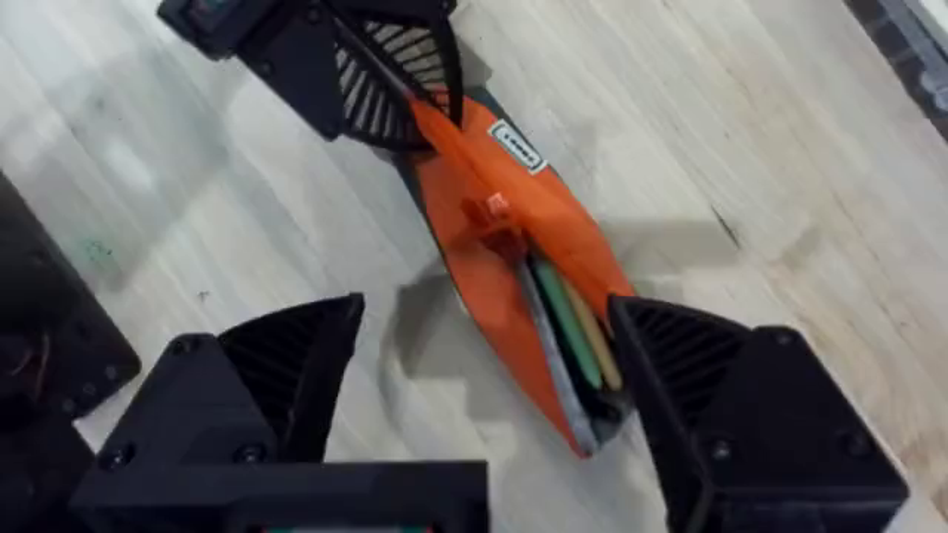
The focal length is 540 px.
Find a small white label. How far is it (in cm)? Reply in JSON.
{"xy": [501, 131], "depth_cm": 30.8}
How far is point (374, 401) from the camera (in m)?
0.37
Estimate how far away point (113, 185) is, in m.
0.38
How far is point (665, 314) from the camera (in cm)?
15.7
